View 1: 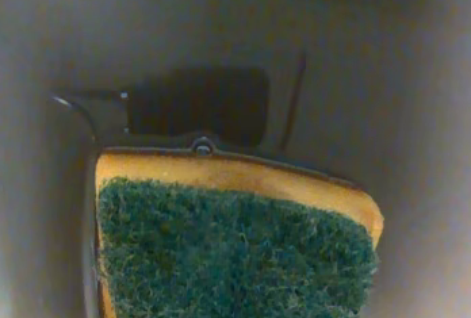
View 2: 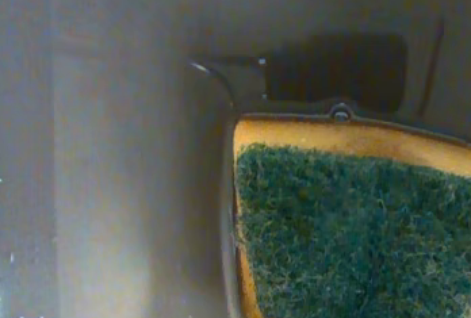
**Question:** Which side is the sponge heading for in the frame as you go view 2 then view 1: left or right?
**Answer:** left

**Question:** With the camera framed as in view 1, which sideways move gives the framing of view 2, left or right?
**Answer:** left

